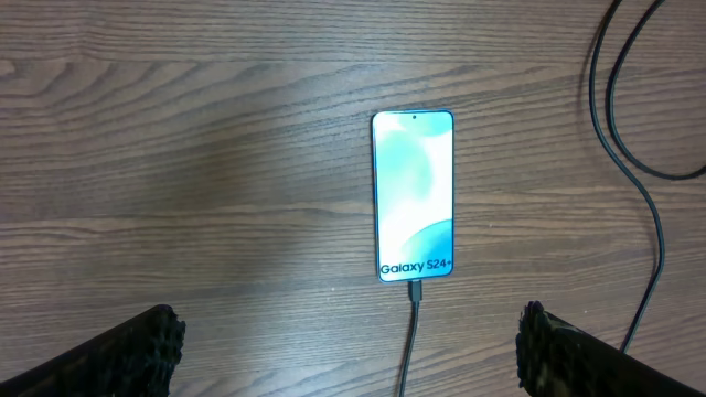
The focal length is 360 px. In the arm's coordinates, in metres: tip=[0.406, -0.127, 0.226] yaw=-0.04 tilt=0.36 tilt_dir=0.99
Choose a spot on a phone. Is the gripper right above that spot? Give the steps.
Phone: pixel (413, 132)
Going straight down, the gripper lands at: (303, 198)
Offset right in the picture ≈ 0.096 m
Offset up in the picture ≈ 0.058 m
Picture right, in the arm's axes = (cos(yaw), sin(yaw)) = (cos(-0.04), sin(-0.04)) = (0.999, -0.040)
Picture up, in the arm's axes = (-sin(yaw), cos(yaw)) = (0.040, 0.999)
Move = offset right × picture right + offset up × picture up = 0.096 × (0.999, -0.040) + 0.058 × (0.040, 0.999) = (0.098, 0.054) m
New position = tip + move = (0.406, -0.127) + (0.098, 0.054) = (0.504, -0.073) m
Distance to move = √(0.098² + 0.054²) = 0.112 m
Lined up (within 0.02 m)? 0.112 ≥ 0.02, so no
